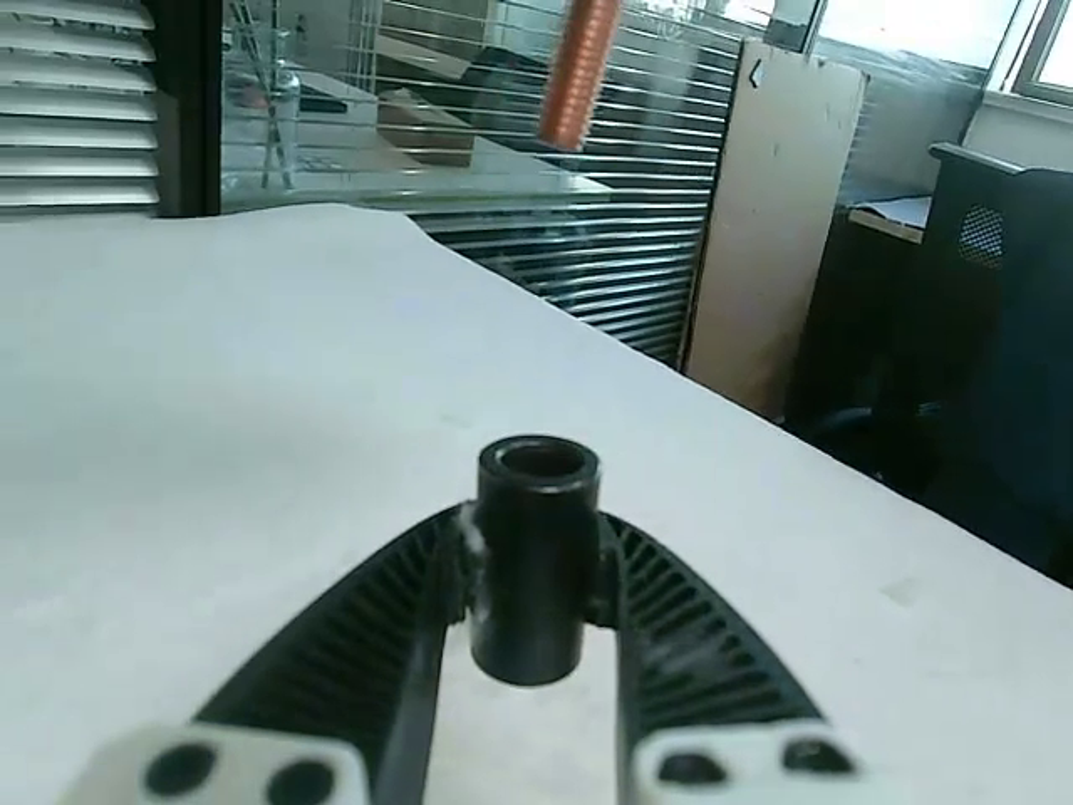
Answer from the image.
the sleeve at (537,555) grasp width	2 cm
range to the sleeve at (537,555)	11 cm
